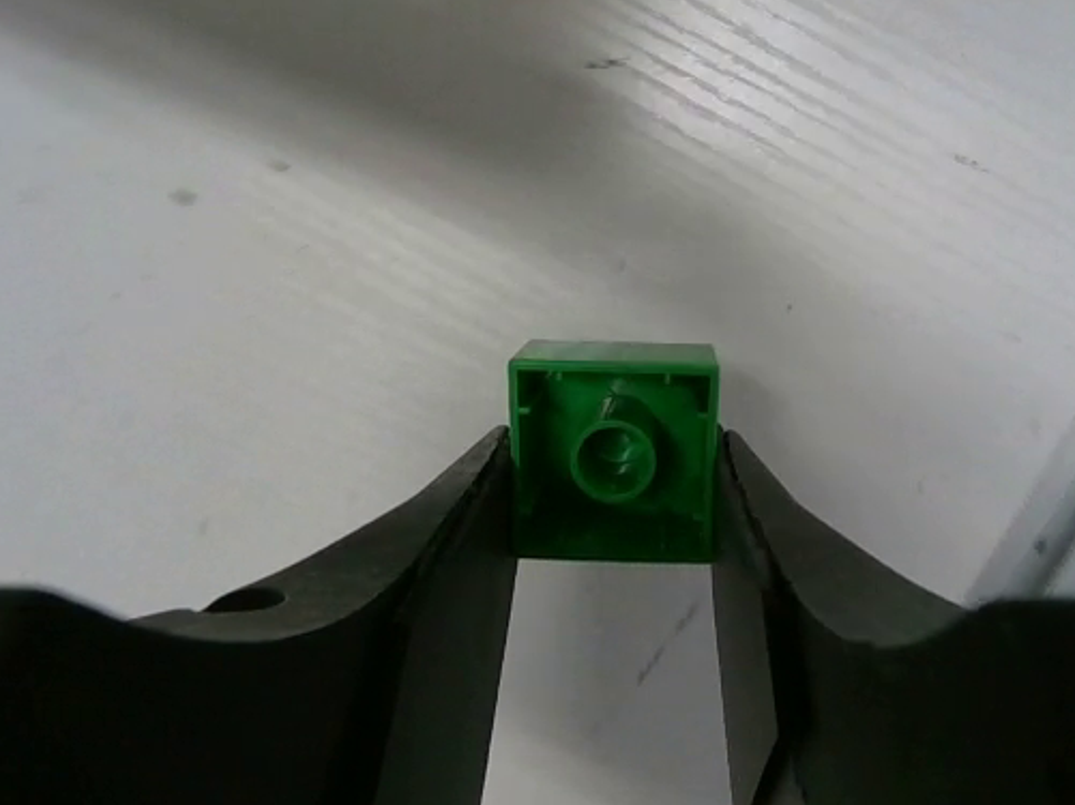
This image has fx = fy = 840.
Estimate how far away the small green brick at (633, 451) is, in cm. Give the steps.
Real span ≈ 3.2 cm
Edges: (513, 451), (715, 451)
Span in pixels = 715 − 513 = 202 px
Distance from the camera = focal length × real span / span in pixels = 840 × 3.2 / 202 = 13.3 cm
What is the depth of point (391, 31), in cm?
16.7
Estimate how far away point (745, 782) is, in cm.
9.6
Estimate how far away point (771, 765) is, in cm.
7.5
